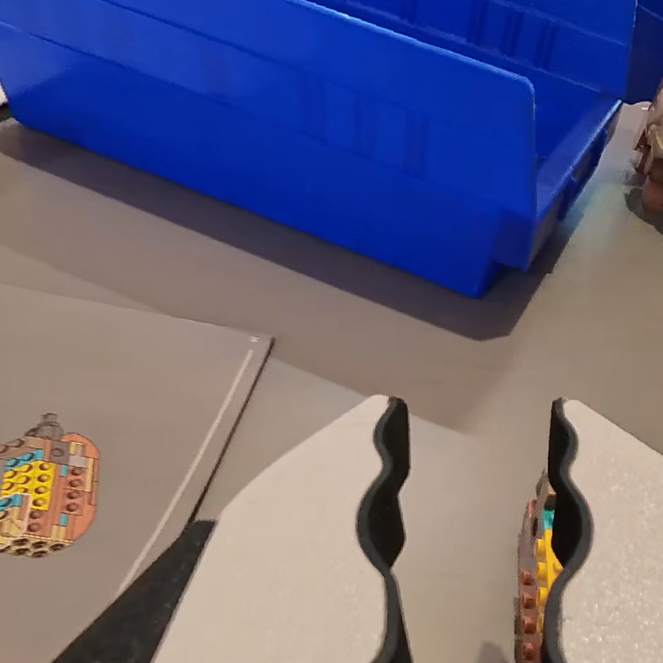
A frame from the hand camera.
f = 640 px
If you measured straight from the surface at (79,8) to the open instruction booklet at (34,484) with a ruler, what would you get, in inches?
~8.4 inches

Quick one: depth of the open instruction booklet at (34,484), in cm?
~21.2 centimeters

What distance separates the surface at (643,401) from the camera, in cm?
~25.7 centimeters

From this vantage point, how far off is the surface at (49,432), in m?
~0.230 meters

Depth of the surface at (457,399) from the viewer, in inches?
~10.0 inches

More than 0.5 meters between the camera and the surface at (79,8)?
no

